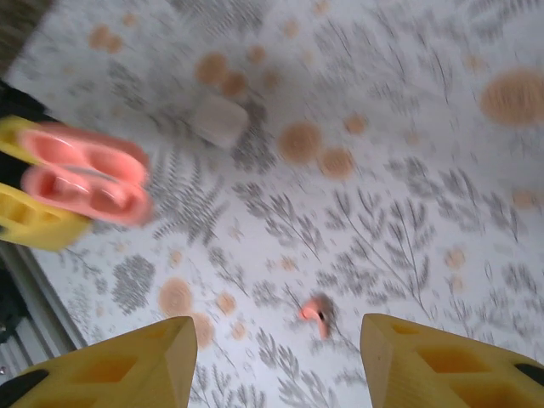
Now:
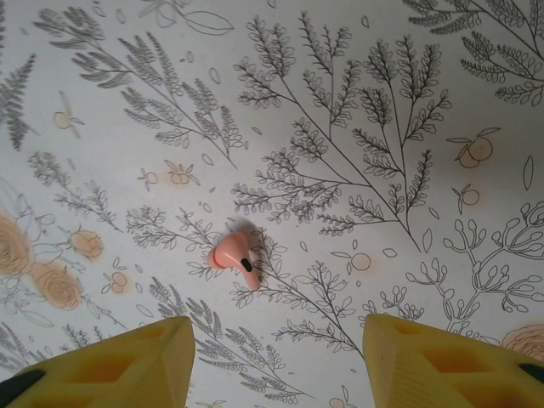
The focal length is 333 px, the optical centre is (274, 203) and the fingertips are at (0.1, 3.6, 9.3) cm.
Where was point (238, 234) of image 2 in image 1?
[317, 299]
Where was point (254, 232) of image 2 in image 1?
[326, 300]
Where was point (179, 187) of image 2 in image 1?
[287, 271]
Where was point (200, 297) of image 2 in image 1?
[287, 345]
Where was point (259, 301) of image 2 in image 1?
[326, 350]
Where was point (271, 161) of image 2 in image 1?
[339, 258]
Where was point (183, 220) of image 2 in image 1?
[285, 290]
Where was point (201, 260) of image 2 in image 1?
[291, 317]
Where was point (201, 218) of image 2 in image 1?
[295, 290]
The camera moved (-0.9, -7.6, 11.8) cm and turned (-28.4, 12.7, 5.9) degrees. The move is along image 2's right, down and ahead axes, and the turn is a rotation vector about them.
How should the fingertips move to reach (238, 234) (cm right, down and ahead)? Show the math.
Same point in image 1: (317, 299)
Lens distortion: small
With the camera's turn undone = (317, 299) rotated by (28.4, -12.7, -5.9) degrees = (242, 129)
Disparity in y = 129 - 234 = -105 px
Pixels from centre = 129 - 203 = -74 px
Depth = (focal length * move down - pixels from centre * move ahead) / disparity = (333 * (-7.6) - (-74) * 11.8) / (-105) = (-2530.8 - (-873.2)) / (-105) = -1657.6 / (-105) = 15.8 cm
Right of the camera = (x - centre x) * depth / focal length = (238 - 274) * 15.8 / 333 = -1.7 cm
Down from the camera = (y - centre y) * depth / focal length = (234 - 203) * 15.8 / 333 = 1.5 cm
From the fingertips = (right, down, depth) - fingertips = (-1.7, 1.5, 15.8) - (0.1, 3.6, 9.3) = (-1.8, -2.1, 6.5) cm
Is that point where the fingertips would close? no
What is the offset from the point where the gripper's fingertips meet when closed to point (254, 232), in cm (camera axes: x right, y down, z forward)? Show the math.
Same point in image 1: (326, 300)
Lens distortion: small
With the camera's turn undone = (326, 300) rotated by (28.4, -12.7, -5.9) degrees = (251, 129)
Disparity in y = 129 - 232 = -103 px
Pixels from centre = 129 - 203 = -74 px
Depth = (focal length * move down - pixels from centre * move ahead) / disparity = (333 * (-7.6) - (-74) * 11.8) / (-103) = (-2530.8 - (-873.2)) / (-103) = -1657.6 / (-103) = 16.1 cm
Right of the camera = (x - centre x) * depth / focal length = (254 - 274) * 16.1 / 333 = -1.0 cm
Down from the camera = (y - centre y) * depth / focal length = (232 - 203) * 16.1 / 333 = 1.4 cm
From the fingertips = (right, down, depth) - fingertips = (-1.0, 1.4, 16.1) - (0.1, 3.6, 9.3) = (-1.1, -2.2, 6.8) cm
Is that point where the fingertips would close? no
